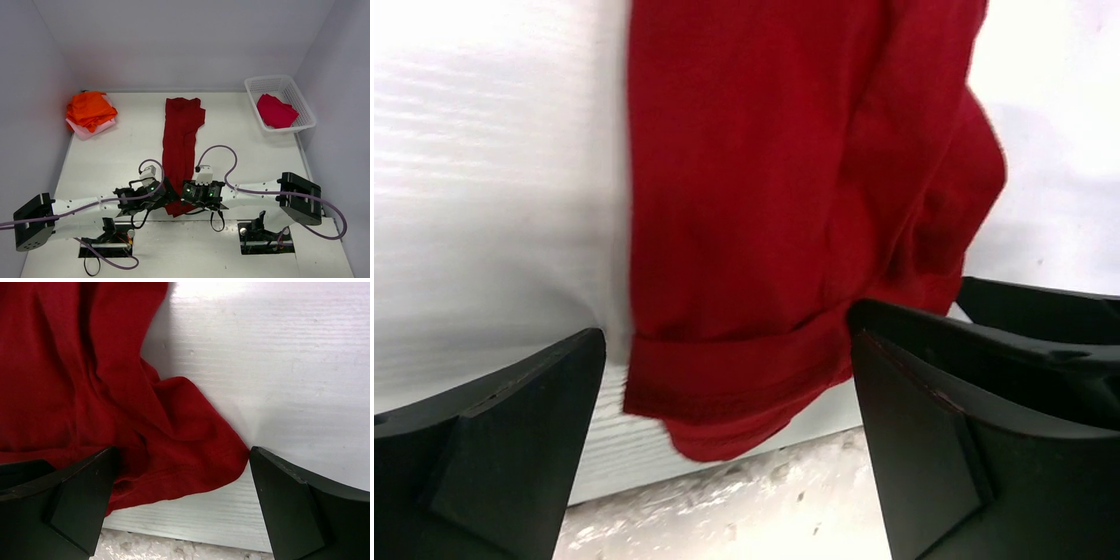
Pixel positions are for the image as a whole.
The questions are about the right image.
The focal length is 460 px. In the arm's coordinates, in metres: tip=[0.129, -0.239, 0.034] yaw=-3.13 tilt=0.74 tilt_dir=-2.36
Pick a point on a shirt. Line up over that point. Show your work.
Shirt: pixel (724, 409)
Where the gripper would land: (721, 336)
Offset right in the image ~ -0.003 m
Offset up in the image ~ -0.024 m
Image right, in the arm's axes = (cos(yaw), sin(yaw)) = (cos(-3.13), sin(-3.13)) = (-1.000, -0.012)
Image up, in the arm's axes = (-sin(yaw), cos(yaw)) = (0.012, -1.000)
Move = offset right * image right + offset up * image up = -0.003 * (-1.000, -0.012) + (-0.024) * (0.012, -1.000) = (0.003, 0.024) m
Target = tip + move = (0.129, -0.239) + (0.003, 0.024) = (0.132, -0.215) m
Length of the move = sqrt(0.003**2 + 0.024**2) = 0.024 m
Already lined up (within 0.02 m)? 0.024 >= 0.02, so no
